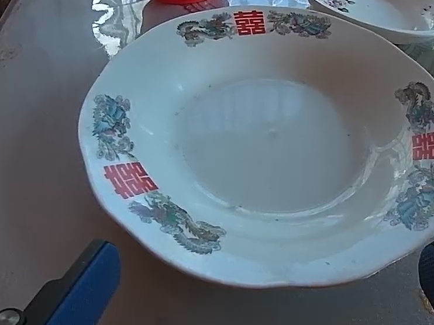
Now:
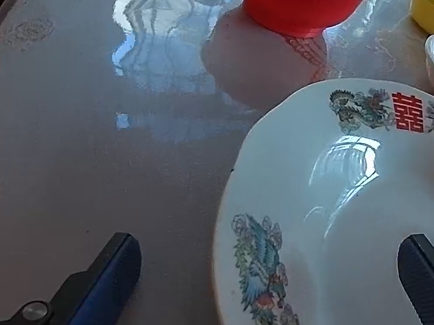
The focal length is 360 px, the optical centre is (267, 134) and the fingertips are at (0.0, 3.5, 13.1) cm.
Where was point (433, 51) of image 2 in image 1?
out of view
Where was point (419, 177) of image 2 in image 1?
[269, 66]
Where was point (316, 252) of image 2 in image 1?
[168, 120]
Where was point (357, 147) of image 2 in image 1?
[204, 54]
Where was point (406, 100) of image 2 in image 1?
[247, 15]
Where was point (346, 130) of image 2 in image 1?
[191, 45]
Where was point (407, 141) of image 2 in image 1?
[250, 42]
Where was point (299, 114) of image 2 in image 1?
[152, 42]
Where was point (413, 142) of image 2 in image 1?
[256, 41]
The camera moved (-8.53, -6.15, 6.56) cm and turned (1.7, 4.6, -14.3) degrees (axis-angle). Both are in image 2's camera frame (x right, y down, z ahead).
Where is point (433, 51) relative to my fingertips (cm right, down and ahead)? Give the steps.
Same point in image 1: out of view, so can't triangulate
Estimated depth ≈ 27.9 cm
Right of the camera ≈ 14.3 cm
Down from the camera ≈ -7.2 cm
Offset = (right, down, depth) - fingertips = (14.3, -7.2, 27.9) - (0.0, 3.5, 13.1) = (14.3, -10.7, 14.8) cm
Between the fingers? no
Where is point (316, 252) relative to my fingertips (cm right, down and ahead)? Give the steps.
Same point in image 1: (168, 120)
Lens distortion: small
Corrected for the turn = (168, 120) rotated by (-1.7, -4.6, 14.3) degrees = (142, 102)
Shift in x = 142 - 316 = -174 px
Pixels from centre = 142 - 267 = -125 px
Depth = (focal length · move right - pixels from centre · move ahead) / shift = (360 · (-8.53) - (-125) · 6.56) / (-174) = (-3070.8 - (-820)) / (-174) = -2250.8 / (-174) = 12.9 cm
Right of the camera ≈ 1.8 cm
Down from the camera ≈ 4.4 cm
Offset = (right, down, depth) - fingertips = (1.8, 4.4, 12.9) - (0.0, 3.5, 13.1) = (1.8, 0.9, -0.2) cm
Between the fingers? yes
